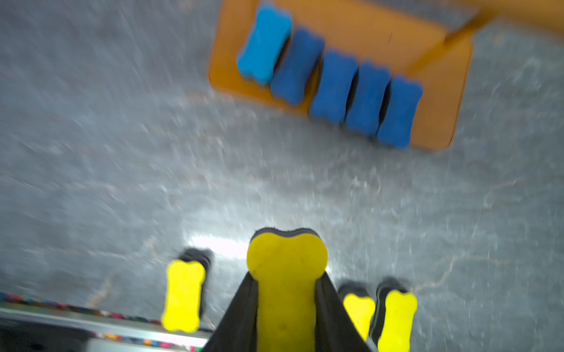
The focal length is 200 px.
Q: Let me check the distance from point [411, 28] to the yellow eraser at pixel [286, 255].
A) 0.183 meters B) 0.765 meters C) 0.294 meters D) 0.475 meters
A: C) 0.294 meters
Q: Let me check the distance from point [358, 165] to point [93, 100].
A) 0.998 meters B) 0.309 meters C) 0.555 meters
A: B) 0.309 meters
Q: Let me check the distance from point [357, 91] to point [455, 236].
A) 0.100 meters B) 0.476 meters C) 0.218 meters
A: C) 0.218 meters
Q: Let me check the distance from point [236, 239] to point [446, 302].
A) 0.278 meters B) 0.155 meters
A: A) 0.278 meters
